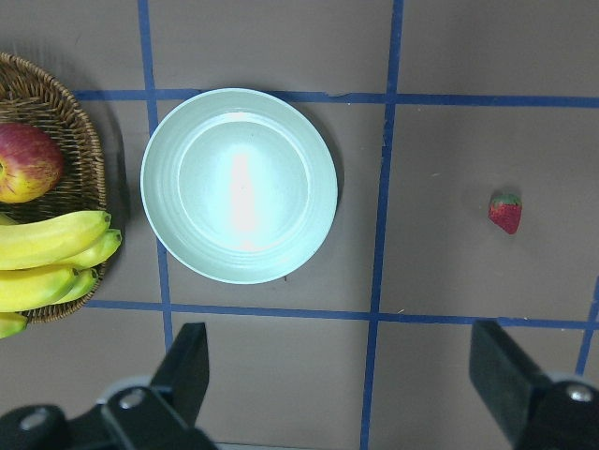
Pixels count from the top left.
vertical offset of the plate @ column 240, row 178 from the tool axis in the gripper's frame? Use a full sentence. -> To line the gripper up with the plate @ column 240, row 178 in its own frame, it must move 2.3 cm up.
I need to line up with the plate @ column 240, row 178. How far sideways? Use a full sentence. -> The left/right displacement of the plate @ column 240, row 178 relative to the tool tip is 8.8 cm left.
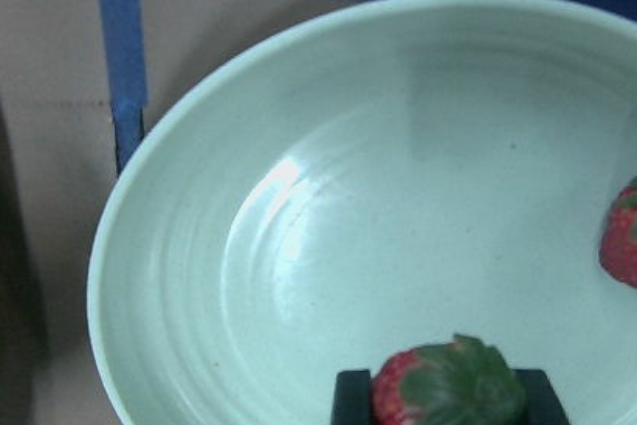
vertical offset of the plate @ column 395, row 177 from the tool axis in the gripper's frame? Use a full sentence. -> To line the gripper up with the plate @ column 395, row 177 in its own frame, it must move 4.5 cm up.
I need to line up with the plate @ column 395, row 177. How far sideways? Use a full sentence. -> The left/right displacement of the plate @ column 395, row 177 relative to the tool tip is 1.2 cm left.
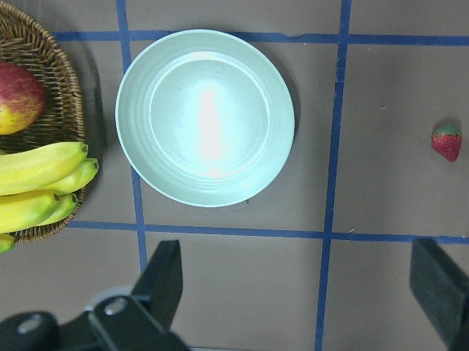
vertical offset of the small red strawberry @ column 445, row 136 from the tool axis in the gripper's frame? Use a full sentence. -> To line the gripper up with the small red strawberry @ column 445, row 136 in its own frame, it must move 0.4 cm up.
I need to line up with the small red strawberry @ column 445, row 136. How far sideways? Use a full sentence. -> The left/right displacement of the small red strawberry @ column 445, row 136 relative to the tool tip is 17.3 cm right.
